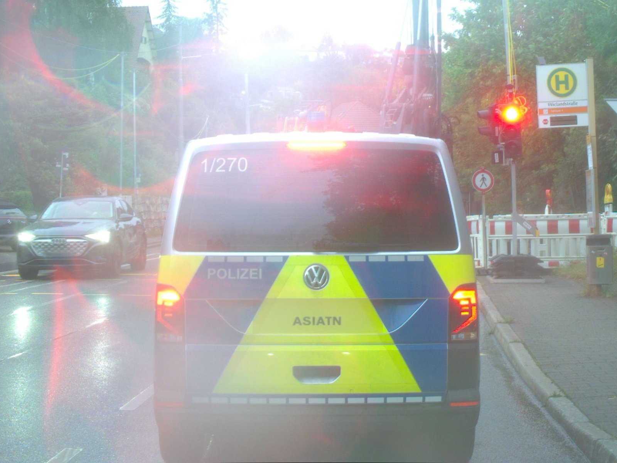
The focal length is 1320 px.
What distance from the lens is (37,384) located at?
11298 millimetres

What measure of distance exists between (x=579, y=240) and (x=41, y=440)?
54.8 feet

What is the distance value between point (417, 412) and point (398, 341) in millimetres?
393

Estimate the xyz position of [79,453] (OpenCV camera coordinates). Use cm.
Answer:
(-144, 138, 830)

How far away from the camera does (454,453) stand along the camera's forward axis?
733 cm

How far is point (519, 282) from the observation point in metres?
22.1

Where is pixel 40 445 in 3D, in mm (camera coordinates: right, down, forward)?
(-1731, 1371, 8557)

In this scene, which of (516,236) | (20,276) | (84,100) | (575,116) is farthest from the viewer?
(84,100)

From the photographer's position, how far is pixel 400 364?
6.99 metres

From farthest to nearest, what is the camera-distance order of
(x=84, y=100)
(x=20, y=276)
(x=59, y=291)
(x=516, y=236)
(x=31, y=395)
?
1. (x=84, y=100)
2. (x=20, y=276)
3. (x=516, y=236)
4. (x=59, y=291)
5. (x=31, y=395)

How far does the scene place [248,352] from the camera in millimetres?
6990

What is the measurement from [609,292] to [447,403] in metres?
12.5

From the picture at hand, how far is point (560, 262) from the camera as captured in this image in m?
23.9

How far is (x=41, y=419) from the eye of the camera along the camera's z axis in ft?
31.9

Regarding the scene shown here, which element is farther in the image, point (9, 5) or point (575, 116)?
point (9, 5)

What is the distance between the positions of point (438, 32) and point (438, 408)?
171ft

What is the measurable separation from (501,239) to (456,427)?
57.1 feet

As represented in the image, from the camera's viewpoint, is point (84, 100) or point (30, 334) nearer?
point (30, 334)

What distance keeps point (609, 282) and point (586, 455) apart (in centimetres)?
1090

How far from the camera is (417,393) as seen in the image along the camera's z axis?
7011mm

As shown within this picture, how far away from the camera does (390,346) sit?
23.0ft

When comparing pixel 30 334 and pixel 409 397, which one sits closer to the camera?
pixel 409 397

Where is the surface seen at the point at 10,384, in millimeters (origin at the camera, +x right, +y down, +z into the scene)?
(-2561, 1308, 11405)
